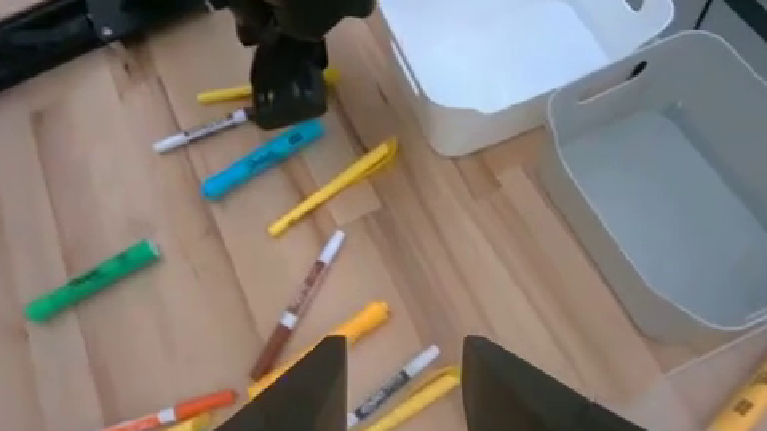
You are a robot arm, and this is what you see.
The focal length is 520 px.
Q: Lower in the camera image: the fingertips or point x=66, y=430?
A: Point x=66, y=430.
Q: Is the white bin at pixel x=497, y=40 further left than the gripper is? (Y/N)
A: N.
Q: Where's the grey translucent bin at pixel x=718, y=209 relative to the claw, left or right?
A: Right.
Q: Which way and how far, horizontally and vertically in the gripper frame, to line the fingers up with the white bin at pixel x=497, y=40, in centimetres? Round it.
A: Right by 12 cm / up by 9 cm.
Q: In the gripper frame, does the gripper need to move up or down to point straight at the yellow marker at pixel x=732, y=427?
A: Down.
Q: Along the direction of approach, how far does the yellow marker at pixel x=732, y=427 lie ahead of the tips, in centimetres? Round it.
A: 18 cm.
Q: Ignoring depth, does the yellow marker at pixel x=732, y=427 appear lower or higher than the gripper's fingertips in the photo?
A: Lower.
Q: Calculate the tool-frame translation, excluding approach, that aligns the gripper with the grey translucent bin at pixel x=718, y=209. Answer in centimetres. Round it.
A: Right by 27 cm / down by 4 cm.
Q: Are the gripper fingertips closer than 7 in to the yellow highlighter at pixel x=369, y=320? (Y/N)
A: N.
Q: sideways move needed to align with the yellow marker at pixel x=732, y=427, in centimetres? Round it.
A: Right by 23 cm.
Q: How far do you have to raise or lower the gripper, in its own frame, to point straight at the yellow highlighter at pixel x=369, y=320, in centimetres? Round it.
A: Down by 12 cm.
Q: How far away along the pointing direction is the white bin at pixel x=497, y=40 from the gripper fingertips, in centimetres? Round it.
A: 42 cm.
